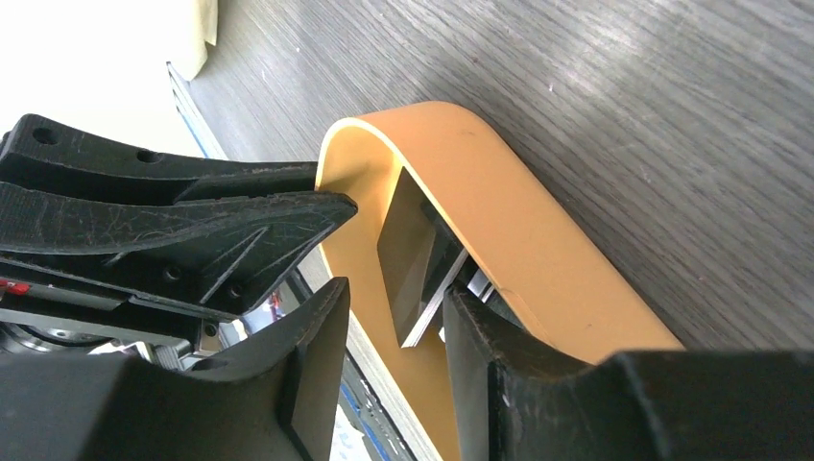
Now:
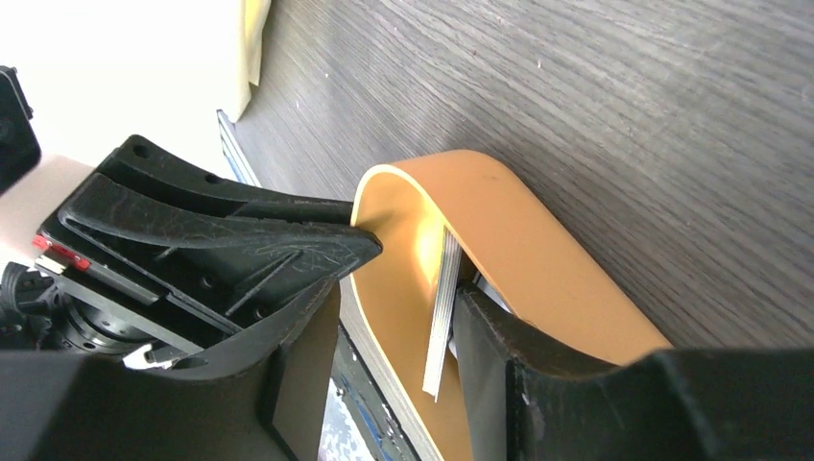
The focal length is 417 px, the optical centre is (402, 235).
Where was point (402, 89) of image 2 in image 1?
[388, 81]
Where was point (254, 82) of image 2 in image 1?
[211, 41]
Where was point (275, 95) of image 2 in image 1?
[235, 57]
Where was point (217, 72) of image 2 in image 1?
[166, 27]
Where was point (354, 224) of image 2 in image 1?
moved
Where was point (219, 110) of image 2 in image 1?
[169, 63]
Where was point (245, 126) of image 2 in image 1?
[201, 85]
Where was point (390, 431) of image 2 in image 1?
[368, 404]
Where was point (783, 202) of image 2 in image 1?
[809, 274]
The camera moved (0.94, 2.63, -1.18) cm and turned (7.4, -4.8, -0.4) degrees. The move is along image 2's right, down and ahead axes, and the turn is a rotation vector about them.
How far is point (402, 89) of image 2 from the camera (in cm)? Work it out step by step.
In image 1: (388, 81)
Lens distortion: small
Without the rotation = (388, 81) rotated by (-7.4, 4.8, 0.4) degrees = (424, 140)
Parallax in y = 140 - 89 = 51 px
Pixels from centre = 140 - 235 = -95 px
Depth = (focal length * move down - pixels from centre * move ahead) / parallax = (417 * 2.63 - (-95) * (-1.18)) / 51 = (1096.71 - 112.1) / 51 = 984.61 / 51 = 19.3 cm
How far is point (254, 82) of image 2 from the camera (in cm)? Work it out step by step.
In image 1: (211, 41)
Lens distortion: small
Without the rotation = (211, 41) rotated by (-7.4, 4.8, 0.4) degrees = (261, 107)
Parallax in y = 107 - 82 = 25 px
Pixels from centre = 107 - 235 = -128 px
Depth = (focal length * move down - pixels from centre * move ahead) / parallax = (417 * 2.63 - (-128) * (-1.18)) / 25 = (1096.71 - 151.04) / 25 = 945.67 / 25 = 37.8 cm
